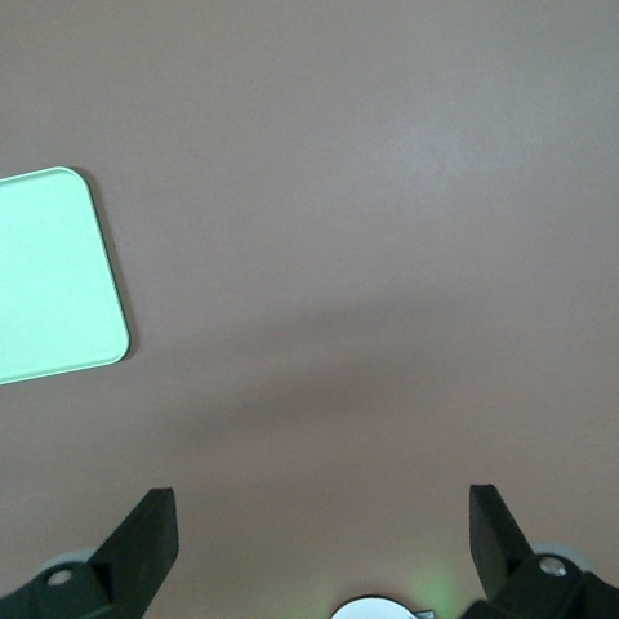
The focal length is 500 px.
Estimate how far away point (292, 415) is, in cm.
68.9
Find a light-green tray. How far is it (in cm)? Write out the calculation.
Location: (31, 308)
Endpoints: (0, 180), (37, 377)
Apparent span = sqrt((37 - 0)**2 + (377 - 180)**2) = 200 px
Physical span ~ 27.0 cm
Distance from the camera = focal length * physical span / apparent span = 500 * 27.0 / 200 = 67.5 cm
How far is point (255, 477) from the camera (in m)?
0.709
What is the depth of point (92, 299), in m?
0.673
